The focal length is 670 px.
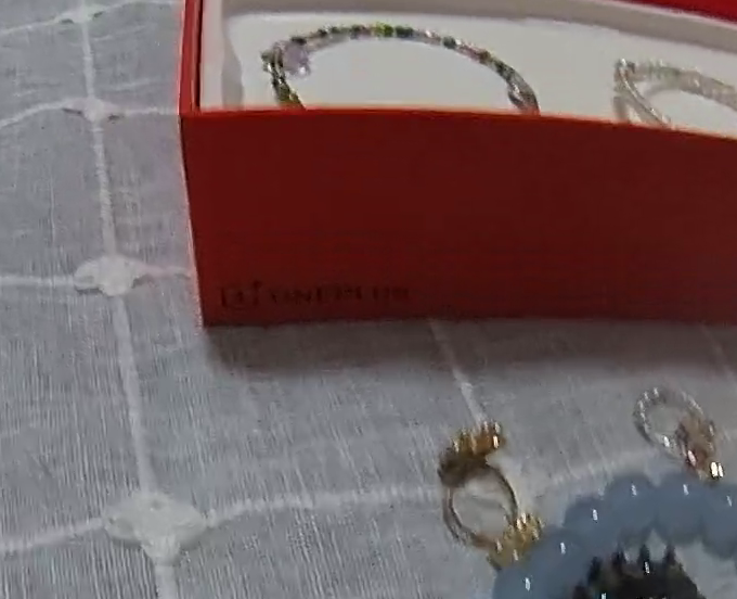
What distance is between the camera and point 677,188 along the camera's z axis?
0.524 feet

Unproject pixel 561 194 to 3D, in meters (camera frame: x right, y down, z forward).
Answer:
(0.040, -0.022, 0.159)

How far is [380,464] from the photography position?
0.503ft

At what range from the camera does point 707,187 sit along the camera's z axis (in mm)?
159

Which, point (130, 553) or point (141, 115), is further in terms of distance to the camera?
point (141, 115)

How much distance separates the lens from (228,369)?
0.543 feet

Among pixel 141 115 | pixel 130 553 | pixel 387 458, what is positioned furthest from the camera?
pixel 141 115

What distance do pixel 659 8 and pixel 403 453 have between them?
16.1 centimetres

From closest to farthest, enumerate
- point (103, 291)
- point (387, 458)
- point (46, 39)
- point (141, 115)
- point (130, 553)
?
point (130, 553), point (387, 458), point (103, 291), point (141, 115), point (46, 39)

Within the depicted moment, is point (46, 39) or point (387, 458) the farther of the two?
point (46, 39)

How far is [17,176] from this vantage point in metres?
0.20

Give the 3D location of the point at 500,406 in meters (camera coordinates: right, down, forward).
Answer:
(0.028, 0.022, 0.168)

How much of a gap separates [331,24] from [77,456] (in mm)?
126

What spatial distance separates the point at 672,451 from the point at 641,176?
5.9cm

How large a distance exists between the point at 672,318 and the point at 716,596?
0.07m

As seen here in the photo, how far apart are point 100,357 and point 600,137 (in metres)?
0.11

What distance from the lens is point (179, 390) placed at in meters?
0.16

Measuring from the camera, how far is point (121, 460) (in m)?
0.15

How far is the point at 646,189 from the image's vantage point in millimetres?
159

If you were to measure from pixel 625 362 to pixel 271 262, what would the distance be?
8.5 centimetres

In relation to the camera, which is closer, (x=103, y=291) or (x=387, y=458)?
(x=387, y=458)

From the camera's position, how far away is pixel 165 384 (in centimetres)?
16.1

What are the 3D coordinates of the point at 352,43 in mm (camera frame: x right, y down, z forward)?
(-2, -65, 196)
